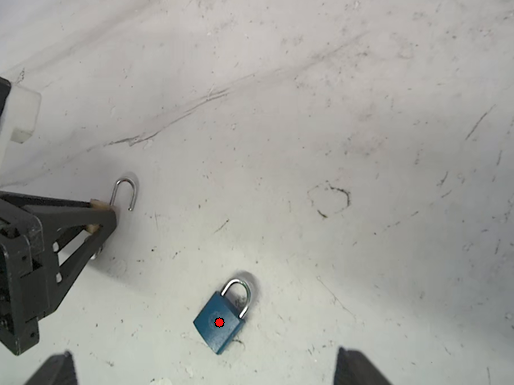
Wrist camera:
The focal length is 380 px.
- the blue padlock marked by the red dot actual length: 4.3 cm
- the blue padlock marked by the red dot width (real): 2.5 cm
